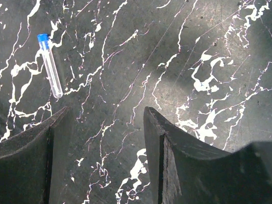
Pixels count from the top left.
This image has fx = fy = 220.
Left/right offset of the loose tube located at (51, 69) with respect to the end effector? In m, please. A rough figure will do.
left by 0.08
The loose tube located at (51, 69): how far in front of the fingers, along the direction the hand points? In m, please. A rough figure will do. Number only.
0.12
